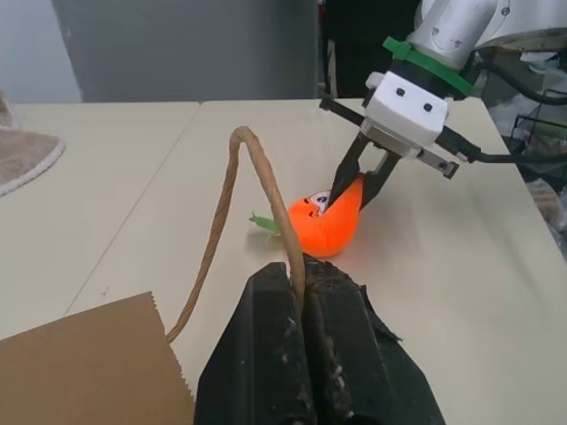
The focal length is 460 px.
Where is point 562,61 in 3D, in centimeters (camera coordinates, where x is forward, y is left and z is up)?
(33.6, -19.4, 10.5)

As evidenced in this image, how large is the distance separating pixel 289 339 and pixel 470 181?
43.2 centimetres

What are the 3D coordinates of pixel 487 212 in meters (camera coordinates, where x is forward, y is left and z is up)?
(0.415, -0.179, -0.001)

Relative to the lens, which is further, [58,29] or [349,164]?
[58,29]

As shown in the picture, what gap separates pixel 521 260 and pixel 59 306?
364 millimetres

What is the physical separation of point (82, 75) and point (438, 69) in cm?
85.7

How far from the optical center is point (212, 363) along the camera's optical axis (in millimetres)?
67

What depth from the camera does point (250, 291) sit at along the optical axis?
74 millimetres

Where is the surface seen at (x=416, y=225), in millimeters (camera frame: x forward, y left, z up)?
(405, -114, -12)

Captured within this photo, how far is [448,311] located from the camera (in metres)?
0.329

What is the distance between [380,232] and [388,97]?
0.139 m

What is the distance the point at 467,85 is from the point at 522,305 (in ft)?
0.522

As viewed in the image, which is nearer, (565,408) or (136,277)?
(565,408)

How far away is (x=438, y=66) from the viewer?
0.320m

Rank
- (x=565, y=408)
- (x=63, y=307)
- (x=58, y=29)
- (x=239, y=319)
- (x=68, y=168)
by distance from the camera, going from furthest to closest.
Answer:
(x=58, y=29), (x=68, y=168), (x=63, y=307), (x=565, y=408), (x=239, y=319)

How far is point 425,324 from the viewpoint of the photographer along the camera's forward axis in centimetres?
32.0

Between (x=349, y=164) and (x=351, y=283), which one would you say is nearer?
(x=351, y=283)

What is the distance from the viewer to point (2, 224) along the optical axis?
0.454 metres

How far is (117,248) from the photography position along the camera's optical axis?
0.410 m

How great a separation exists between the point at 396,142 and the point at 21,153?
46.3 centimetres

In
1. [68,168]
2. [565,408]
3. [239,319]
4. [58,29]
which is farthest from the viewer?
[58,29]

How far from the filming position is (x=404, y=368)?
64 mm

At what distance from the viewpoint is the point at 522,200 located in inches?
16.77
